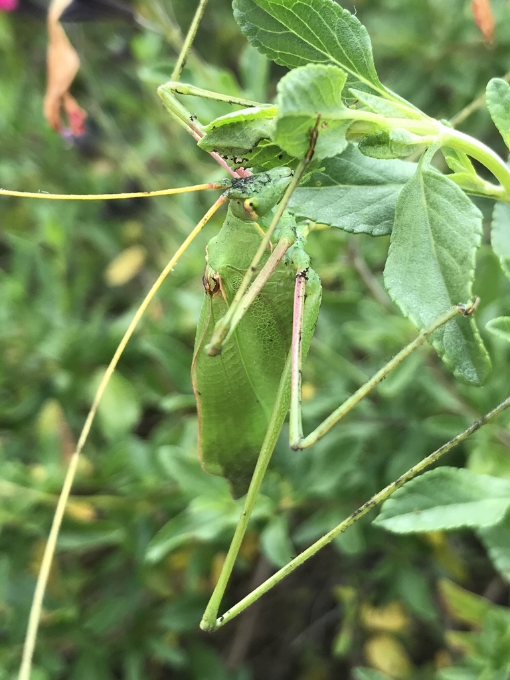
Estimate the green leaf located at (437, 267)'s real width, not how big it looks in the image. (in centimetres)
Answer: 1.0 cm
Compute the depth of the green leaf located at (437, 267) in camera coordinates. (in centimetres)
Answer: 9.1 cm
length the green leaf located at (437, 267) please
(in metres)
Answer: 0.023 m
